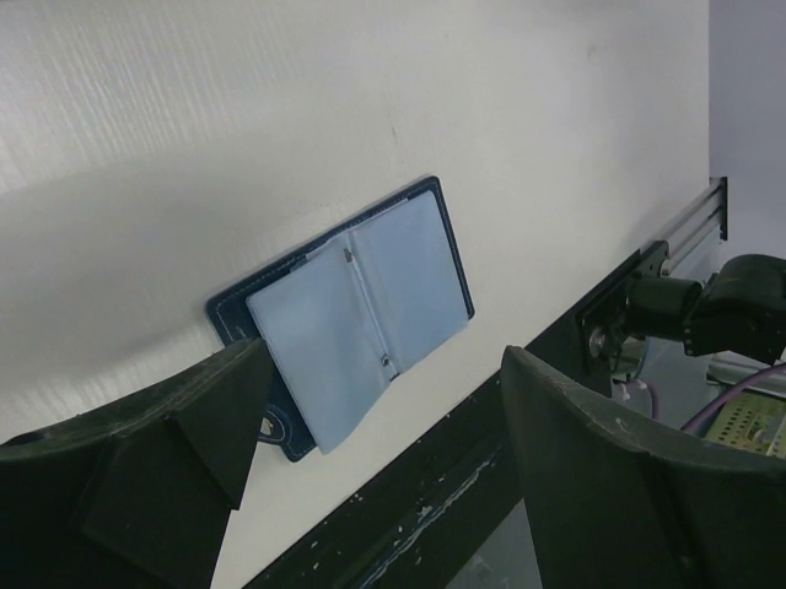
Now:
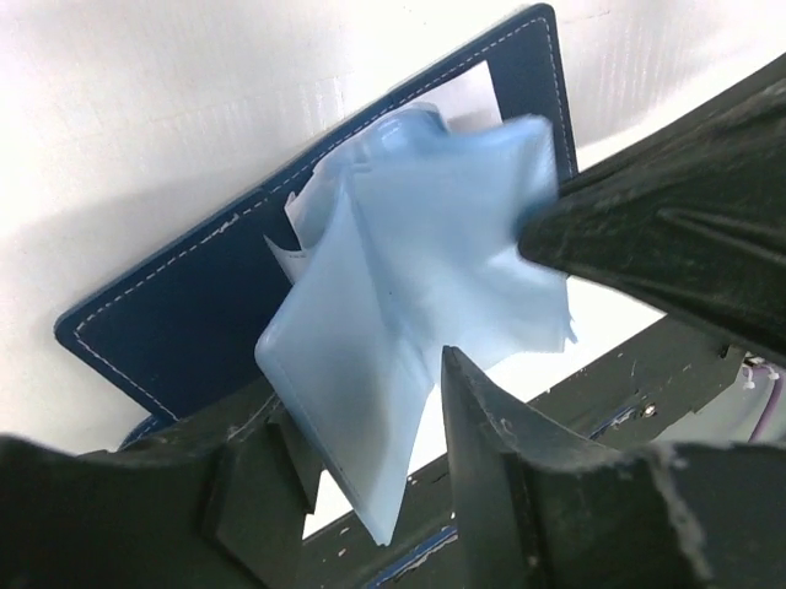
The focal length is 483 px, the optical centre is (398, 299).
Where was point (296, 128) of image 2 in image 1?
[238, 265]
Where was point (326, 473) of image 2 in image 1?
[291, 492]
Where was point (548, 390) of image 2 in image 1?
[447, 415]
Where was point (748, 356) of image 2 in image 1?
[613, 375]
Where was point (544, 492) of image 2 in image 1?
on the gripper
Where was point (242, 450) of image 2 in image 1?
on the gripper
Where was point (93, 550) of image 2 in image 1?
on the gripper
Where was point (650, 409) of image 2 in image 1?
hidden
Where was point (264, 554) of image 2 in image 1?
on the gripper
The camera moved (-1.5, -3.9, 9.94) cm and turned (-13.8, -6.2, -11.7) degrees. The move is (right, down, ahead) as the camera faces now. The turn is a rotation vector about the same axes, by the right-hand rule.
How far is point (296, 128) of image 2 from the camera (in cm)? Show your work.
In image 1: (238, 265)
Lens distortion: small
With the camera's turn undone = (238, 265) rotated by (13.8, 6.2, 11.7) degrees = (309, 119)
Disparity in x = 309 − 296 = 13 px
Pixels from centre = 309 − 398 = -89 px
Depth = (focal length × move right − pixels from centre × move ahead) / disparity = (483 × (-1.5) − (-89) × 9.94) / 13 = (-724.5 − (-884.66)) / 13 = 160.16 / 13 = 12.3 cm
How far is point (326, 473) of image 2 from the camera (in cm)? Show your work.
In image 1: (291, 492)
Lens distortion: small
With the camera's turn undone = (291, 492) rotated by (13.8, 6.2, 11.7) degrees = (327, 347)
Disparity in y = 347 − 473 = -126 px
Pixels from centre = 347 − 299 = 48 px
Depth = (focal length × move down − pixels from centre × move ahead) / disparity = (483 × (-3.9) − 48 × 9.94) / (-126) = (-1883.7 − 477.12) / (-126) = -2360.82 / (-126) = 18.7 cm
